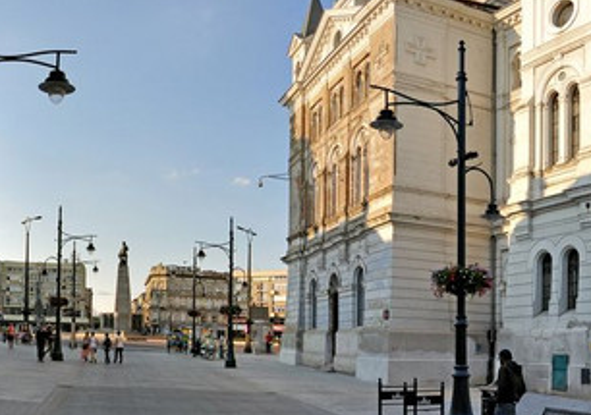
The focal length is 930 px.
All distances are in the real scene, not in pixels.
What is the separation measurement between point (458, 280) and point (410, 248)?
1684 centimetres

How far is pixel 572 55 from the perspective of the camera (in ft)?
97.6

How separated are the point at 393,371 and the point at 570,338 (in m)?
7.76

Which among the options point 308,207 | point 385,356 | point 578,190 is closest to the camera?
point 578,190

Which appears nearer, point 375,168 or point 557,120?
point 557,120

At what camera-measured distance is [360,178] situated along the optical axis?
40567 mm

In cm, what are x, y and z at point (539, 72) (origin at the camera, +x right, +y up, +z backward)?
(831, 459, -3129)

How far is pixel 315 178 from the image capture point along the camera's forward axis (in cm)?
4684

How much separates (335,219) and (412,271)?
26.9 feet

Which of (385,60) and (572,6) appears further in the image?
(385,60)

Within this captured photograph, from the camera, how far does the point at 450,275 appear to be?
62.2 ft

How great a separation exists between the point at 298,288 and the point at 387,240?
1396 cm

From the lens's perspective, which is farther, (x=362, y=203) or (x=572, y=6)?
(x=362, y=203)

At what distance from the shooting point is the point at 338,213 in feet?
140

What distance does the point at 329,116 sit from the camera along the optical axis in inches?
1784

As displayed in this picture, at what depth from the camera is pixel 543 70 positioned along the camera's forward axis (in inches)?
1226

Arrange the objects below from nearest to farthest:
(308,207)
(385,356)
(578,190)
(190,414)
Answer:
(190,414) → (578,190) → (385,356) → (308,207)

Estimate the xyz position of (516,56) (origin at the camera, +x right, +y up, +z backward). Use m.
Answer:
(8.88, 6.04, -36.87)

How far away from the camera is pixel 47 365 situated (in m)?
43.4

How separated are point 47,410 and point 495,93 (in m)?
23.1

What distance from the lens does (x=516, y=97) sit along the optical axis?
36.4m

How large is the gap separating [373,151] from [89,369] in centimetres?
1605

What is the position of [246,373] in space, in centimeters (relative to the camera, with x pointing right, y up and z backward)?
(-208, -702, -4034)
